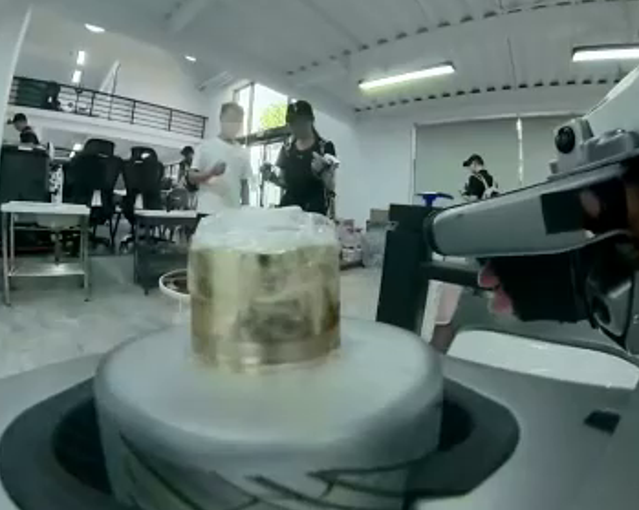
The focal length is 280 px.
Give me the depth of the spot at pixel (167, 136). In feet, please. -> around 26 feet
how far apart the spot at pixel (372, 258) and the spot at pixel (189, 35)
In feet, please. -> around 16 feet
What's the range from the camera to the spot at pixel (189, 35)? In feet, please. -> around 8 feet
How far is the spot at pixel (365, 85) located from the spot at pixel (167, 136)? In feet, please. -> around 24 feet
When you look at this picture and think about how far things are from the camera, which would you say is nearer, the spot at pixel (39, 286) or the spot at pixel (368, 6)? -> the spot at pixel (39, 286)
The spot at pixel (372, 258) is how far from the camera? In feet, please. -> around 18 feet
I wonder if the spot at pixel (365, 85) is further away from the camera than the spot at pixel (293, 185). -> yes
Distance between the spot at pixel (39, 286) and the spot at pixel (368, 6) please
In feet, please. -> around 15 feet
